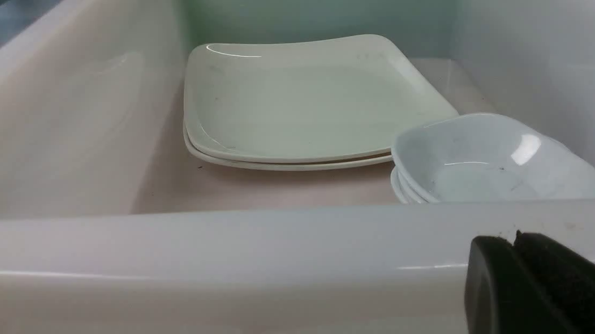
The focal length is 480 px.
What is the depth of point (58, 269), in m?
0.135
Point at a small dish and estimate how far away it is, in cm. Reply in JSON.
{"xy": [473, 157], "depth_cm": 37.0}
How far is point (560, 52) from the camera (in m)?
0.385
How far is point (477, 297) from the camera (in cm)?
10.9
